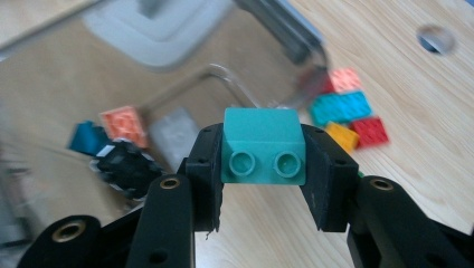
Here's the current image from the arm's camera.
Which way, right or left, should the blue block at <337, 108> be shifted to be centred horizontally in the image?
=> left
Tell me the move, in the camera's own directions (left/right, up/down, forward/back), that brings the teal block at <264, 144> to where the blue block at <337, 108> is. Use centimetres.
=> 10.3 to the right, 3.2 up and 17.9 forward
